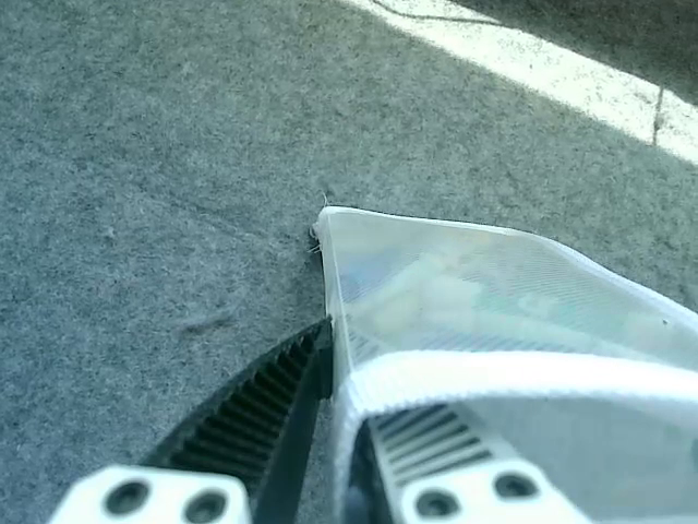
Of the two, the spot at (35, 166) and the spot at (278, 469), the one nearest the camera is the spot at (278, 469).
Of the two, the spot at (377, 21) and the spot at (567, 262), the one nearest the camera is the spot at (567, 262).
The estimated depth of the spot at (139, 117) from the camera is 12 in.
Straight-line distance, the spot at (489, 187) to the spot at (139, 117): 8 in.
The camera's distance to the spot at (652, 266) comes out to 12 in.
